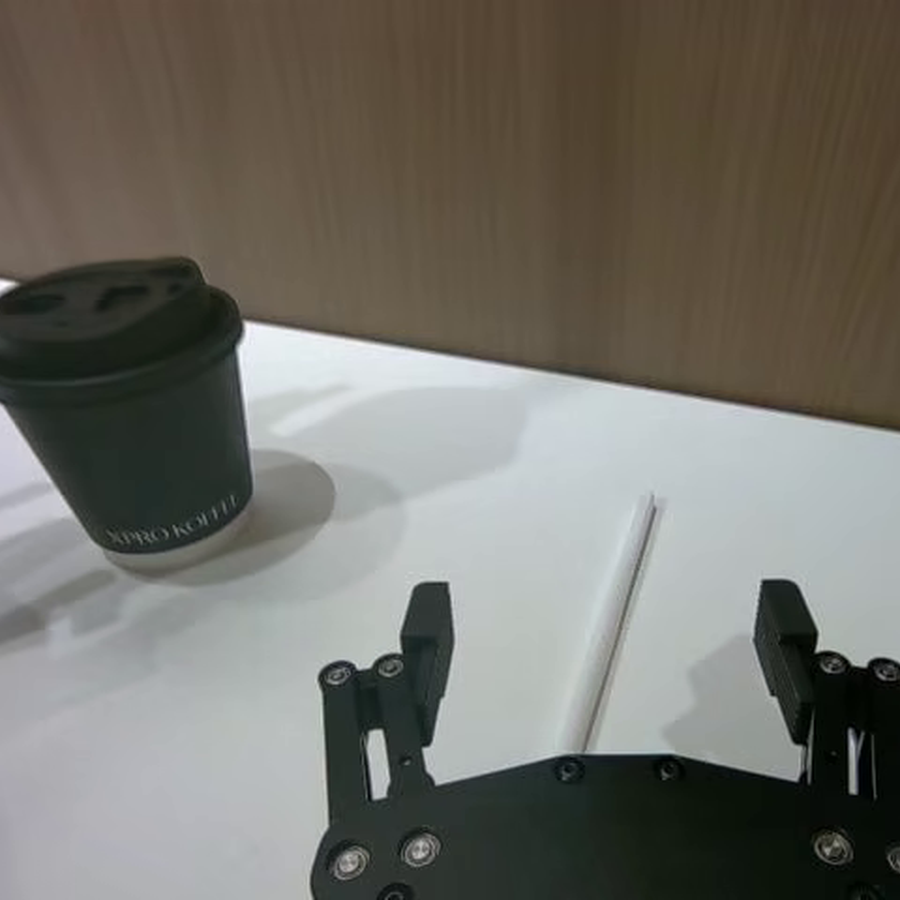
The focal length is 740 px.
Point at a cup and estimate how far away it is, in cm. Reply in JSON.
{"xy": [134, 439], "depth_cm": 26.7}
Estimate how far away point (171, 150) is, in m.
0.436
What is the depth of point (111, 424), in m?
0.259
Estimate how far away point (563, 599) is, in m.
0.303
